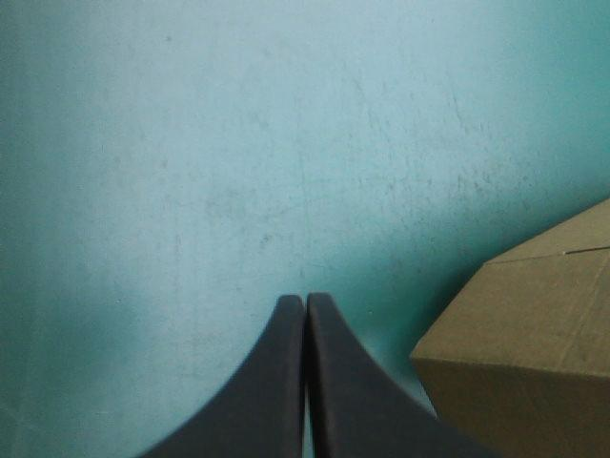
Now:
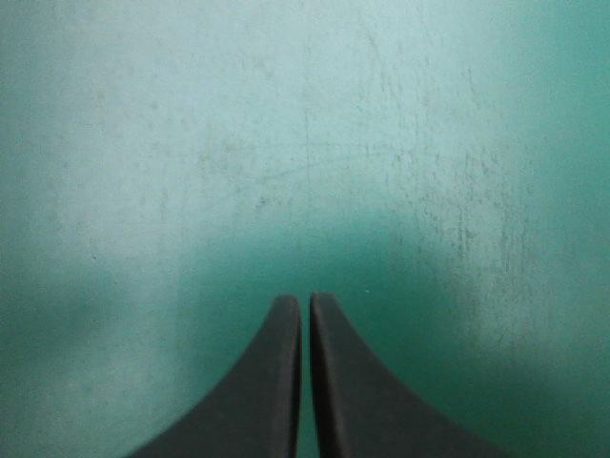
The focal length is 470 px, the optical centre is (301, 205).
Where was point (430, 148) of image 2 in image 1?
[421, 175]
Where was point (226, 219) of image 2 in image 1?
[233, 257]
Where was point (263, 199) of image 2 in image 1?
[266, 236]
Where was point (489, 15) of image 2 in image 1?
[470, 46]
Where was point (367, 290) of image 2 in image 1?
[370, 312]
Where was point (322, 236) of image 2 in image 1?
[323, 264]
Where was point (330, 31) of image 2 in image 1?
[317, 80]
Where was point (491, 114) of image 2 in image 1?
[480, 138]
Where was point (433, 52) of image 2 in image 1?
[417, 87]
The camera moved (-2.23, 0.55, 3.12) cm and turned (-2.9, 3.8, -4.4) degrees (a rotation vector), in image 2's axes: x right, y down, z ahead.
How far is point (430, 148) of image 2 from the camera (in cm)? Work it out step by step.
Match in image 1: (421, 175)
Lens distortion: small
With the camera's turn undone = (421, 175) rotated by (2.9, -3.8, 4.4) degrees = (392, 160)
Disparity in x = 392 - 430 = -38 px
Pixels from centre = 392 - 301 = 91 px
Depth = (focal length * move right - pixels from centre * move ahead) / disparity = (470 * (-2.23) - 91 * 3.12) / (-38) = (-1048.1 - 283.92) / (-38) = -1332.02 / (-38) = 35.1 cm
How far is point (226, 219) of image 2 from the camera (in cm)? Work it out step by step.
Match in image 1: (233, 257)
Lens distortion: small
With the camera's turn undone = (233, 257) rotated by (2.9, -3.8, 4.4) degrees = (198, 227)
Disparity in x = 198 - 226 = -28 px
Pixels from centre = 198 - 301 = -103 px
Depth = (focal length * move right - pixels from centre * move ahead) / disparity = (470 * (-2.23) - (-103) * 3.12) / (-28) = (-1048.1 - (-321.36)) / (-28) = -726.74 / (-28) = 26.0 cm
